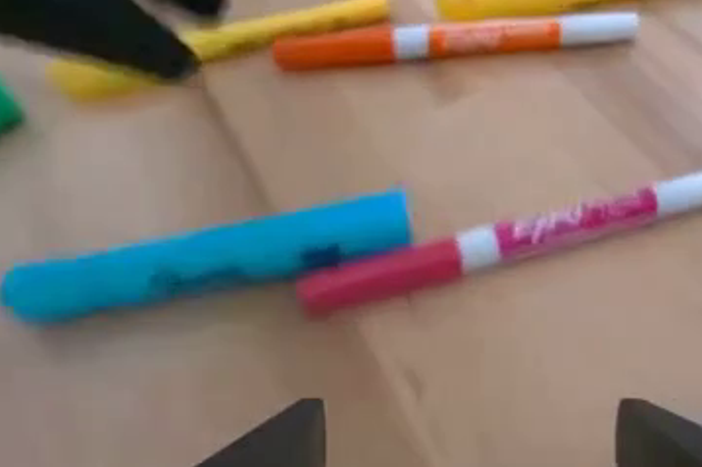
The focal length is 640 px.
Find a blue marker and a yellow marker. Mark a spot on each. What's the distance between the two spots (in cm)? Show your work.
Blue marker: at (267, 248), depth ≈ 17.9 cm
Yellow marker: at (75, 79), depth ≈ 24.4 cm
Gap across the image ≈ 11.6 cm
Depth gap = 24.4 - 17.9 = 6.5 cm
Straight-line distance = √(gap across the image² + depth gap²) = √(11.6² + 6.5²) = 13.3 cm
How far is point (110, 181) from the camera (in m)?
0.220
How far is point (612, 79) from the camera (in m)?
0.225
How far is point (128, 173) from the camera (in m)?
0.221
